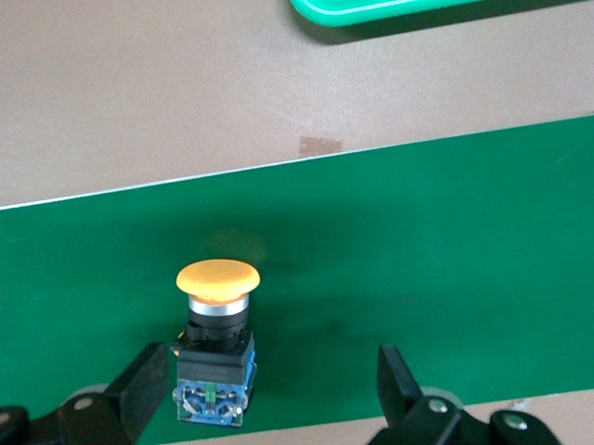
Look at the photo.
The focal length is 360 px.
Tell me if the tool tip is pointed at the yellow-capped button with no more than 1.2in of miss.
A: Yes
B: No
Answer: B
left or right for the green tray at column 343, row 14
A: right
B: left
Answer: A
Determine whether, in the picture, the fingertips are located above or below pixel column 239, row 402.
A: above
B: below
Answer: A
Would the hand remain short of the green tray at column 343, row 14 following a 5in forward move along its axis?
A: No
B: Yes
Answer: A
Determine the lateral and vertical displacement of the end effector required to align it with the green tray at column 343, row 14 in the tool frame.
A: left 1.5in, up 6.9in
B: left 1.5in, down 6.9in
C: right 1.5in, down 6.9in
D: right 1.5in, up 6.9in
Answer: D
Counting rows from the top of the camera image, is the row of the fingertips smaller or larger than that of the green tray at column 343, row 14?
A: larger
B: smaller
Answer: A
